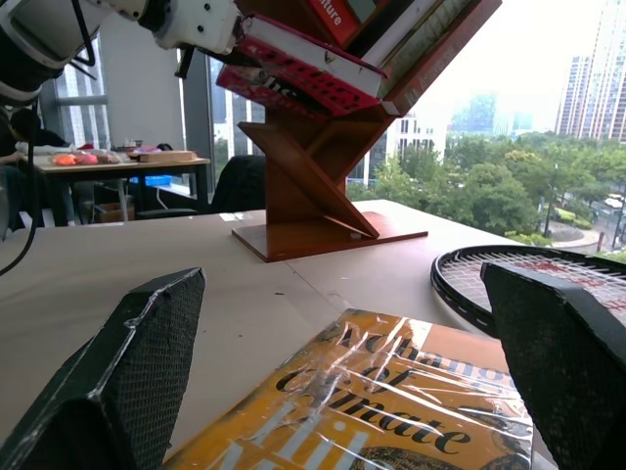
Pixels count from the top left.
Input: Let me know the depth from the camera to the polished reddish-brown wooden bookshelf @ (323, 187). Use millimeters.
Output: 530 mm
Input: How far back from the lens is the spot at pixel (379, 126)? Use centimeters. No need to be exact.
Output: 55 cm
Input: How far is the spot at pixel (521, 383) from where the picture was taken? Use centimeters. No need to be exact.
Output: 8 cm
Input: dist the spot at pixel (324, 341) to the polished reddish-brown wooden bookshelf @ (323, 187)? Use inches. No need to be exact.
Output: 11 in
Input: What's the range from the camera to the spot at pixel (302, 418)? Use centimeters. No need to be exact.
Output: 21 cm
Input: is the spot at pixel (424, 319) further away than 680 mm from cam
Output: no
